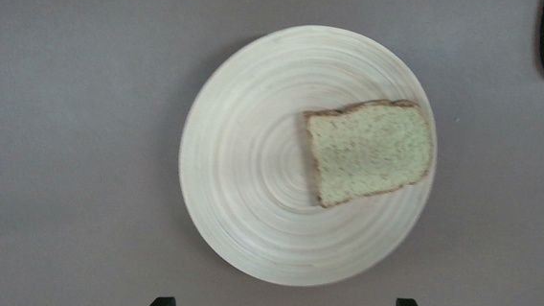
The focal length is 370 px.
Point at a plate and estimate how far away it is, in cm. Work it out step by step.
Location: (245, 170)
Endpoints: (249, 274), (366, 38)
Apparent size = √((366 − 249)² + (274 − 38)²) = 263 px
True size ≈ 30.3 cm
Distance = focal length × true size ÷ apparent size = 370 × 30.3 ÷ 263 = 42.6 cm
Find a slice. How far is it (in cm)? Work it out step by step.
Location: (371, 147)
Endpoints: (313, 160), (431, 140)
Apparent size = √((431 − 313)² + (160 − 140)²) = 120 px
True size ≈ 14.3 cm
Distance = focal length × true size ÷ apparent size = 370 × 14.3 ÷ 120 = 44.1 cm
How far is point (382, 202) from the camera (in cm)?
47.3
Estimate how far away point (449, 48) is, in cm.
47.4
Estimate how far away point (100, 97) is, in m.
0.389
